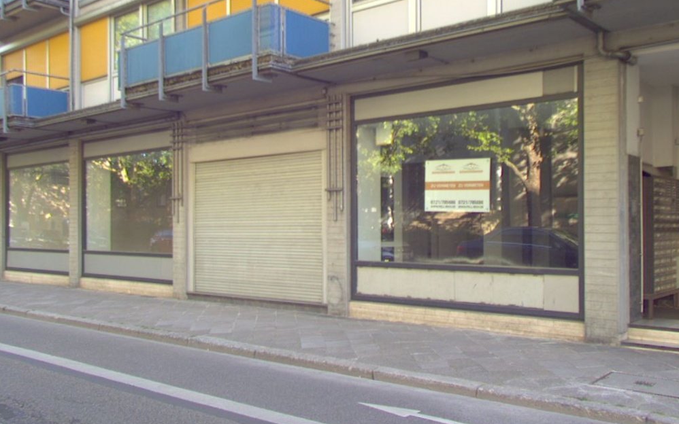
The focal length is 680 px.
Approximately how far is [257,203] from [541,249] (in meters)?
7.89

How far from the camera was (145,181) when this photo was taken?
21.6 m

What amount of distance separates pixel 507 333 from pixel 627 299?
151 cm

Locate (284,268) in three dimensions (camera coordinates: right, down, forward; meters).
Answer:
(-0.93, 0.93, 11.38)

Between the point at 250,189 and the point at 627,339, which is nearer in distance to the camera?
the point at 627,339

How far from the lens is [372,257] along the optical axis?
10.8 m

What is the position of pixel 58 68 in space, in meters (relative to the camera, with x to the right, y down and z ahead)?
(-6.81, -3.39, 16.25)

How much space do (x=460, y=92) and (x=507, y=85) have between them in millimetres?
669

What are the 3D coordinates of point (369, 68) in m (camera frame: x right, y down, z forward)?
(0.43, -1.97, 9.69)

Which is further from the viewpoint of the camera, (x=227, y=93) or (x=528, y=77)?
(x=227, y=93)

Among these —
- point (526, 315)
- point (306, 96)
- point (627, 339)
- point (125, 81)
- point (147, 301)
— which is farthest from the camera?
point (147, 301)

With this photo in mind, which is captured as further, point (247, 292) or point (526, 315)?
point (247, 292)

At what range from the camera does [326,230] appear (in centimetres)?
1072

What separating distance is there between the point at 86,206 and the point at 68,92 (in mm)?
2627

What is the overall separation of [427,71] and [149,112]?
5.95 m

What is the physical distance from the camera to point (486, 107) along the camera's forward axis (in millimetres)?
8997

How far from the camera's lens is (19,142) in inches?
663

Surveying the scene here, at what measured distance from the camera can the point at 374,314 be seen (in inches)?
399

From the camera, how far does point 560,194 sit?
1683cm

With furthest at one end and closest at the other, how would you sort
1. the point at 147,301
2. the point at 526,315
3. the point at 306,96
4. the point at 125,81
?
the point at 147,301 → the point at 125,81 → the point at 306,96 → the point at 526,315

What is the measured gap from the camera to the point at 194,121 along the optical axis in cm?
1288

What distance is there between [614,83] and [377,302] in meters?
4.40

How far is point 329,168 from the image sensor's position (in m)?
10.6
